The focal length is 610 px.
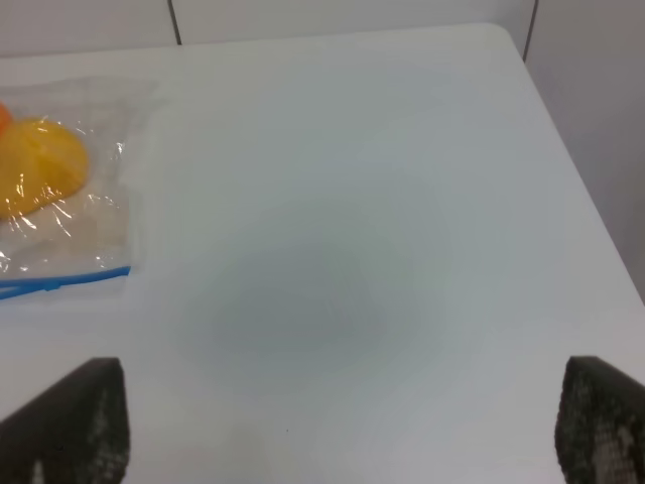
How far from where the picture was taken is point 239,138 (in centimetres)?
57.7

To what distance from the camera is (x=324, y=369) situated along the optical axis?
0.419 meters

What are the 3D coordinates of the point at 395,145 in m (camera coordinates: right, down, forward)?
(0.065, -0.090, 0.566)

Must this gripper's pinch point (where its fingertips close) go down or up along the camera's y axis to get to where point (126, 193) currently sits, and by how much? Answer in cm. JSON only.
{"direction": "up", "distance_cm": 7.3}

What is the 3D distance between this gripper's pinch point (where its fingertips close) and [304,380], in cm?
30.1

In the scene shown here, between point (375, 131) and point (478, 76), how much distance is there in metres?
0.138

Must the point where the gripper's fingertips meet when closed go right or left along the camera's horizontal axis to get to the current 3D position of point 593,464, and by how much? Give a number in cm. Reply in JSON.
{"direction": "right", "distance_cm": 4.6}

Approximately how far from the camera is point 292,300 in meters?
0.456

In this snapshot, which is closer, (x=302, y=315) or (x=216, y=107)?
(x=302, y=315)

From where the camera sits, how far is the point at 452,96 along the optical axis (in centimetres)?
61.2

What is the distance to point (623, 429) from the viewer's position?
103mm

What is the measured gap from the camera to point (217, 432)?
39.2 cm

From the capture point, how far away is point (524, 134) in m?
0.572

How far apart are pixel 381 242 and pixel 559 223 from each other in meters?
0.146

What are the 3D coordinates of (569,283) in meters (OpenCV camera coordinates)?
(0.182, 0.030, 0.460)

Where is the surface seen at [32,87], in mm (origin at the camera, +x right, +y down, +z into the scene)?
(-299, -160, 635)

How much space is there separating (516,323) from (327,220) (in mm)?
169

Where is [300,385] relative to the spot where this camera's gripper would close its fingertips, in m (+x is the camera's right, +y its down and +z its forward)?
(-0.018, 0.066, 0.291)

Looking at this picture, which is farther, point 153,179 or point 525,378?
point 153,179

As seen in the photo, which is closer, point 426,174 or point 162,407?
point 162,407

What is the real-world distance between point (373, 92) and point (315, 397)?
337mm

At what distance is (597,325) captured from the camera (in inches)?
17.15

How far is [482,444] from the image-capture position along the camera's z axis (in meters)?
0.383

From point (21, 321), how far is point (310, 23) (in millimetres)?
430

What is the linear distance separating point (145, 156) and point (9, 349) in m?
0.206
